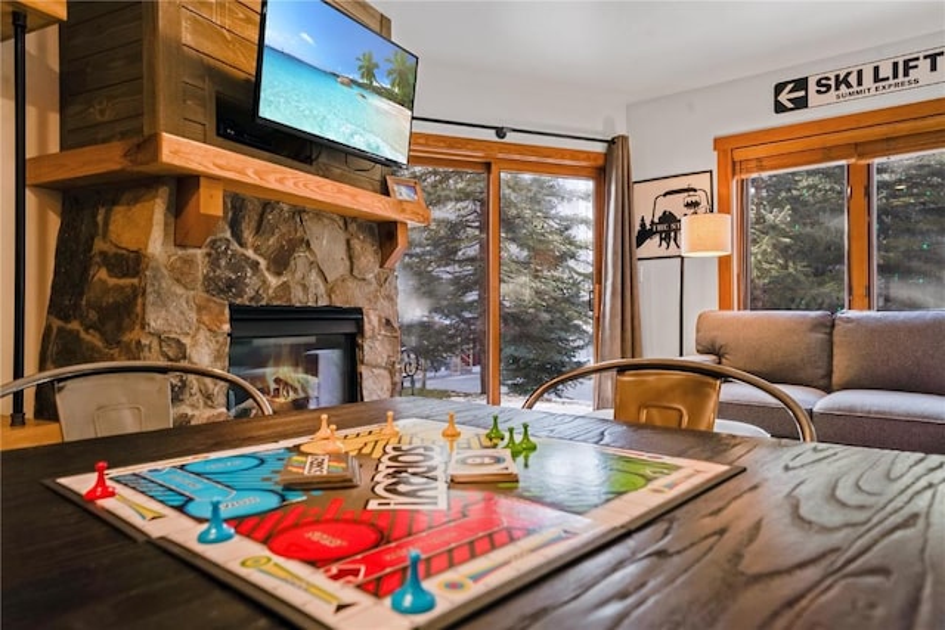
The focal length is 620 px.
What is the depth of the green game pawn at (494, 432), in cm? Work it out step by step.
Edge pixels: (492, 415), (501, 443)
Actual span ≈ 4.8 cm
Span in pixels = √((501 − 492)² + (443 − 415)²) = 29 px
Depth = focal length × actual span ÷ span in pixels = 620 × 4.8 ÷ 29 = 102.6 cm
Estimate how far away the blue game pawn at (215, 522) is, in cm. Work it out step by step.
Edge pixels: (216, 499), (216, 544)
Actual span ≈ 4.1 cm
Span in pixels = 544 − 499 = 45 px
Depth = focal length × actual span ÷ span in pixels = 620 × 4.1 ÷ 45 = 56.5 cm
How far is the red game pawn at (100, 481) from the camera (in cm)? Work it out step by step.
Edge pixels: (98, 461), (98, 500)
Actual span ≈ 4.6 cm
Span in pixels = 500 − 461 = 39 px
Depth = focal length × actual span ÷ span in pixels = 620 × 4.6 ÷ 39 = 73.1 cm
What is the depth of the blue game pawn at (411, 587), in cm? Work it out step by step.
Edge pixels: (412, 550), (411, 615)
Actual span ≈ 4.7 cm
Span in pixels = √((412 − 411)² + (615 − 550)²) = 65 px
Depth = focal length × actual span ÷ span in pixels = 620 × 4.7 ÷ 65 = 44.8 cm
